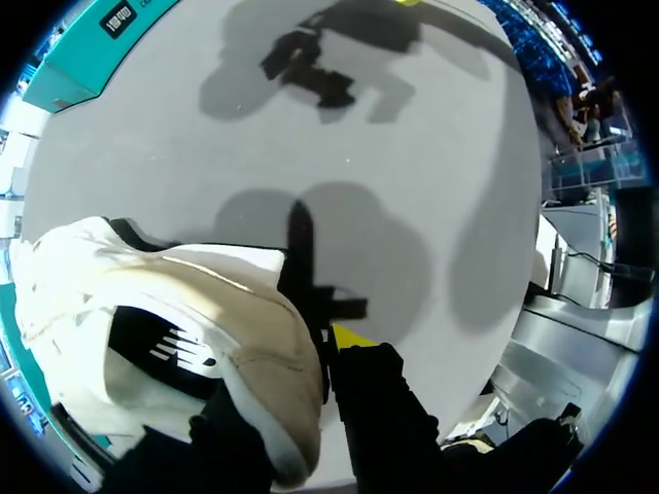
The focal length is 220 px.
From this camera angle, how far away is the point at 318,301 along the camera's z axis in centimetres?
15.5

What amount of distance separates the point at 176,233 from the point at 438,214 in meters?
0.209

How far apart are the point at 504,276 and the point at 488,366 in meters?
0.116

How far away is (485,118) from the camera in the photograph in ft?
0.509

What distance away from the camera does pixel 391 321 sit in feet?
0.525

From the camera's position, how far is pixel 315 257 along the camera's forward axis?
0.153m

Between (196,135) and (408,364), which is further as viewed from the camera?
(408,364)

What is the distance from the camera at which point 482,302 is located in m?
0.166

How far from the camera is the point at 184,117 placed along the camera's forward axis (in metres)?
0.137

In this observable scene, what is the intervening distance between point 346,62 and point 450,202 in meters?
0.155

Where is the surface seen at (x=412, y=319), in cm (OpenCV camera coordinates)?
(7.4, 6.0, 16.1)

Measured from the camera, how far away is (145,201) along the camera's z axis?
139mm

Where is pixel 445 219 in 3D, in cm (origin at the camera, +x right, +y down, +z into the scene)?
(10.1, -2.2, 15.8)

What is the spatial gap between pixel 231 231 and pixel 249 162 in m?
0.052

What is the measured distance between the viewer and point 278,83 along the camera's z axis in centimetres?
14.2

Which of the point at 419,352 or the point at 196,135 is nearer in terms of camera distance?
the point at 196,135

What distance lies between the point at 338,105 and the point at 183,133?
13.1cm

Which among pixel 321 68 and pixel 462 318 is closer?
pixel 321 68

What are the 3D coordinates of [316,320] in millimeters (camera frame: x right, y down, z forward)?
(-4, 55, 155)

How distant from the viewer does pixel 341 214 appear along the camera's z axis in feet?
0.499

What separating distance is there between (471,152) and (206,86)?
0.252m
